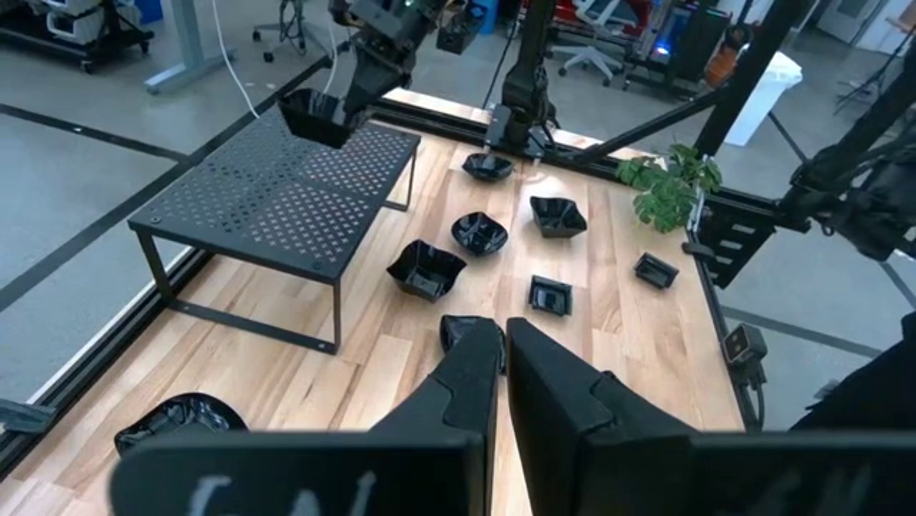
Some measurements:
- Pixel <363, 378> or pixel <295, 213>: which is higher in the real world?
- pixel <295, 213>
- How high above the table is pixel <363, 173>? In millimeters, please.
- 134mm
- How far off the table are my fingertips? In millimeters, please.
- 378mm
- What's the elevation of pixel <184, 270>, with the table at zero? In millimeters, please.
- 17mm
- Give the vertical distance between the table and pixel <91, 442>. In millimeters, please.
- 0mm
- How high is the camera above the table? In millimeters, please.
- 463mm
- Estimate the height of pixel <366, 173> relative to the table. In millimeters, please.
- 134mm
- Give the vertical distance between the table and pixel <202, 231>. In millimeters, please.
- 134mm
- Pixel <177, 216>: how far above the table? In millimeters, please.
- 133mm
